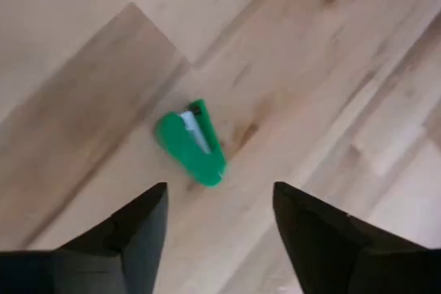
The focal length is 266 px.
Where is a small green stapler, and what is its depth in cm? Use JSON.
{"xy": [194, 151], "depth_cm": 12.0}
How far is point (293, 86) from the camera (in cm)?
15.0
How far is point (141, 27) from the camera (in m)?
0.124
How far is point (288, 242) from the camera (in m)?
0.092
